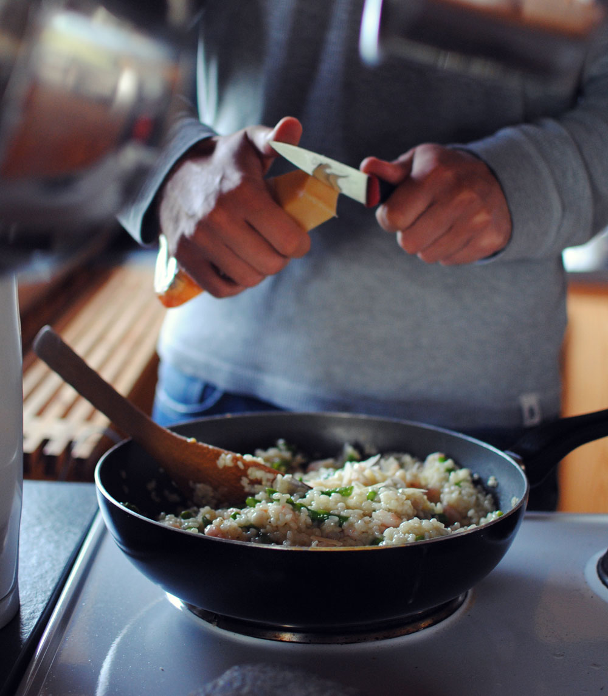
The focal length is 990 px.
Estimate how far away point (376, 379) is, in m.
0.826
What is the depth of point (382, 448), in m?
0.723
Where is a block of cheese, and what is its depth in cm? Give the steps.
Location: (292, 201)
Edge pixels: (154, 289), (326, 184)
Span in pixels = sqrt((326 - 154)^2 + (289 - 184)^2) = 202 px
True span ≈ 13.6 cm
Distance from the camera = focal length * true span / span in pixels = 990 * 13.6 / 202 = 66.7 cm
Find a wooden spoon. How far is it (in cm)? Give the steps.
Location: (157, 437)
Edge pixels: (33, 347), (301, 491)
Span in pixels = sqrt((301 - 33)^2 + (491 - 347)^2) = 304 px
True span ≈ 20.0 cm
Distance from the camera = focal length * true span / span in pixels = 990 * 20.0 / 304 = 65.1 cm
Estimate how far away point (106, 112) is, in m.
0.419
